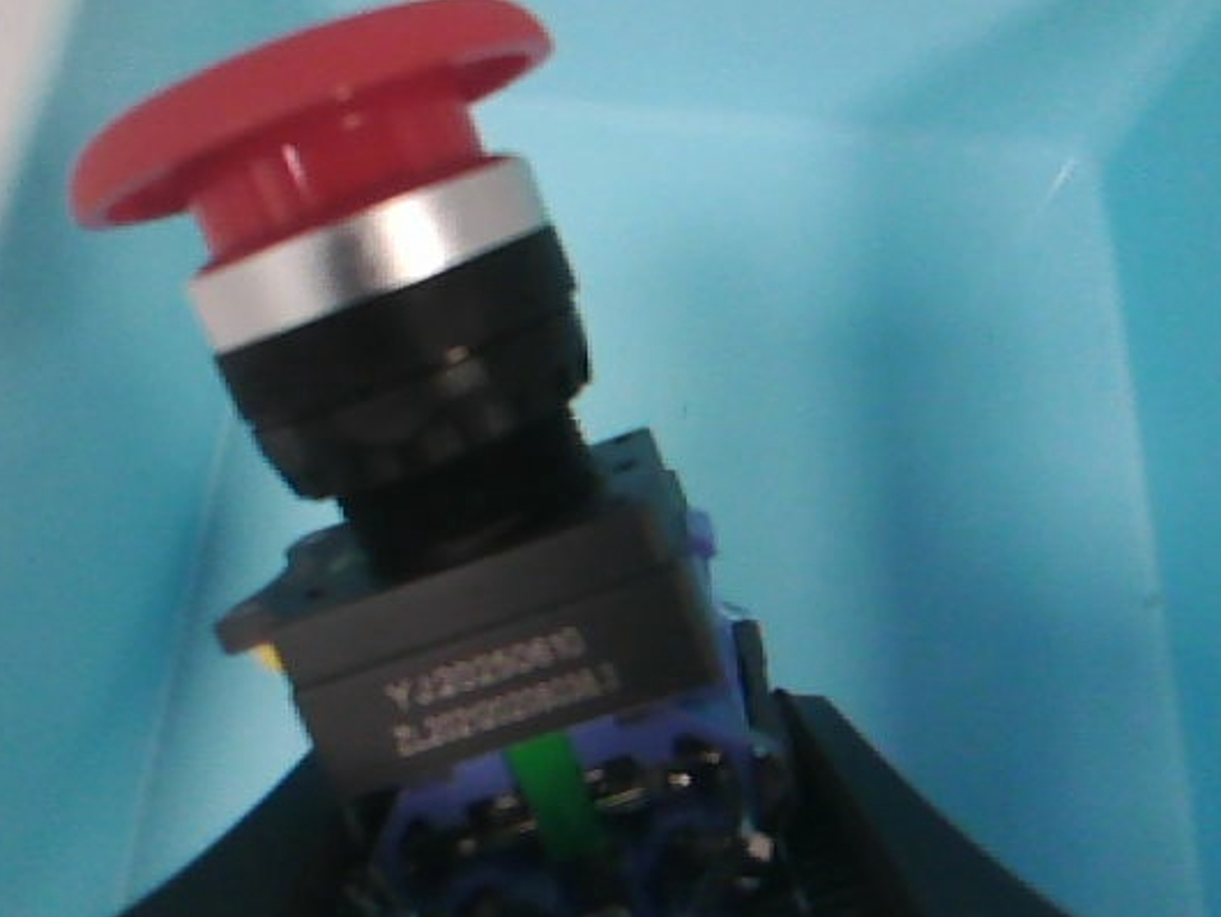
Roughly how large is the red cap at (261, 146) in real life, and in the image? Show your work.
Physical span ≈ 3.7 cm
Edge pixels: (78, 218), (547, 36)
Apparent span = sqrt((547 - 78)^2 + (218 - 36)^2) = 503 px
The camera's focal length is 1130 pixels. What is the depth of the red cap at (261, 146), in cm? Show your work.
Distance from the camera = focal length * physical span / apparent span = 1130 * 3.7 / 503 = 8.3 cm
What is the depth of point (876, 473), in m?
0.279
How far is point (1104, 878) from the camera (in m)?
0.249
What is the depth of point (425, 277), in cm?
8.0
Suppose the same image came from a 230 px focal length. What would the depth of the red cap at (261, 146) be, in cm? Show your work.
Distance from the camera = focal length * physical span / apparent span = 230 * 3.7 / 503 = 1.7 cm
